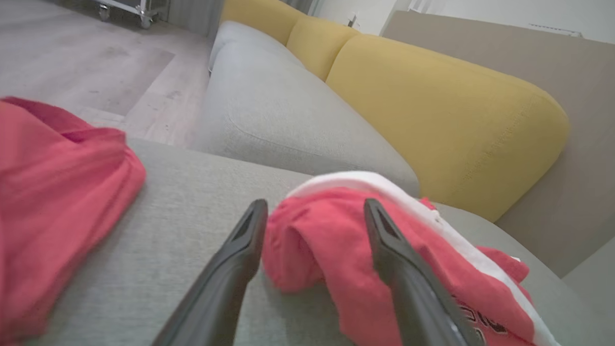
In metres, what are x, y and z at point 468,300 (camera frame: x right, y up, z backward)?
(0.093, -0.073, -0.135)

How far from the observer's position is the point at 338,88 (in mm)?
1344

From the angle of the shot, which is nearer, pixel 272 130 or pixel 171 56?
pixel 272 130

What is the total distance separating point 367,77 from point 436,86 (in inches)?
15.85

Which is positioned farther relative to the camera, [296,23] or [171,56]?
[296,23]

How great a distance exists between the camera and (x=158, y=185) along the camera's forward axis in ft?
0.648

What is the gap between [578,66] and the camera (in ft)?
2.307

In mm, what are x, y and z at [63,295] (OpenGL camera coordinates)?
(-112, -56, -108)

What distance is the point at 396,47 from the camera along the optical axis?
1.051 m

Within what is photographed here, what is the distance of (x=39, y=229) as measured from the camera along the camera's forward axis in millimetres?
111

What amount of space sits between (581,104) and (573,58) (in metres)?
0.160

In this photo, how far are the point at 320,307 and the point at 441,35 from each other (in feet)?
4.771

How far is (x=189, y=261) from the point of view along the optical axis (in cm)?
14.9

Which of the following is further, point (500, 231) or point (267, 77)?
point (267, 77)

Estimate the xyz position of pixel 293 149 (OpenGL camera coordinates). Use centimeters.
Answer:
(-2.8, 4.6, -49.8)

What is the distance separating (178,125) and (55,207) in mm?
1028

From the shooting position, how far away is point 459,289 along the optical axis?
131 millimetres

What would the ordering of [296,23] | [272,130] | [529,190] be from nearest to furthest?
[272,130] → [529,190] → [296,23]

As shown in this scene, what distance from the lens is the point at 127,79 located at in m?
1.198

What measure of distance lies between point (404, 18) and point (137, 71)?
1527 mm

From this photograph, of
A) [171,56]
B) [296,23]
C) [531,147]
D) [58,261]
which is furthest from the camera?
[296,23]

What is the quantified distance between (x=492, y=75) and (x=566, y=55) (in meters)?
0.335

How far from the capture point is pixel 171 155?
0.812 ft
